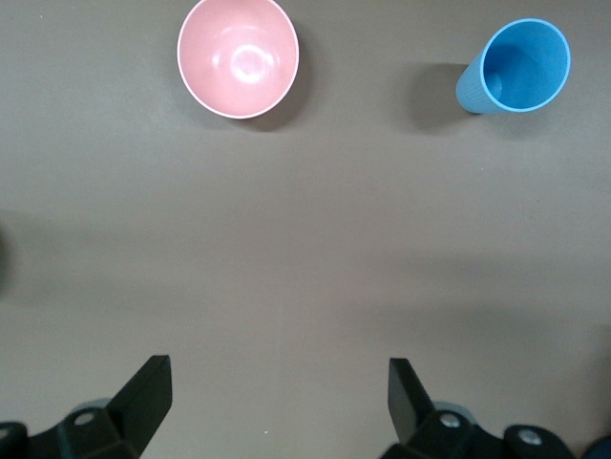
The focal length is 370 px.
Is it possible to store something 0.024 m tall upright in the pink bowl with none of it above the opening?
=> Yes.
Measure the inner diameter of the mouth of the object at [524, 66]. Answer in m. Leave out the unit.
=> 0.078
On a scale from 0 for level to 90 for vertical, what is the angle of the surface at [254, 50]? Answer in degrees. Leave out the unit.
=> 10
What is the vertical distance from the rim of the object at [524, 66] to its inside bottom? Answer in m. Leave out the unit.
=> 0.099
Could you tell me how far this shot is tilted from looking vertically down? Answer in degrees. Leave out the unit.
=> 10
